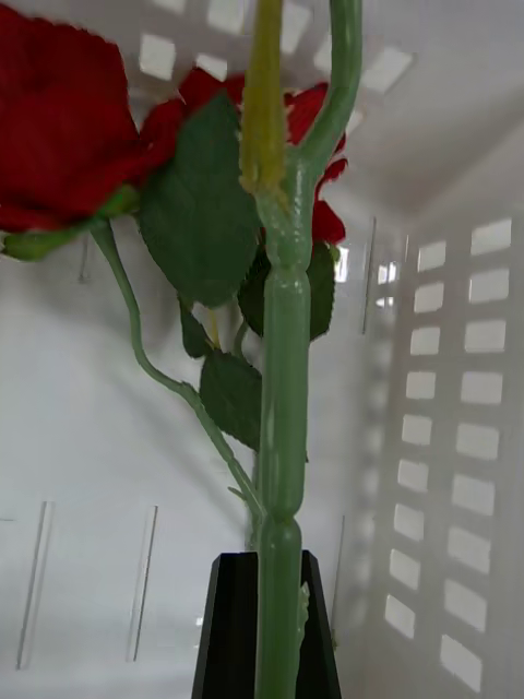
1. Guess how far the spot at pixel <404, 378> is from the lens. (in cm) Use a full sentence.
The range from the camera to the spot at pixel <404, 378> is 24.9 cm.
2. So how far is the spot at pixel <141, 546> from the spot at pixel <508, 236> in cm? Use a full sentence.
The real-world distance between the spot at pixel <141, 546> and the spot at pixel <508, 236> is approximately 23.1 cm.
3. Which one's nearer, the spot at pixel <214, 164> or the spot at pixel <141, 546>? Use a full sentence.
Of the spot at pixel <214, 164> and the spot at pixel <141, 546>, the shallower in depth is the spot at pixel <214, 164>.
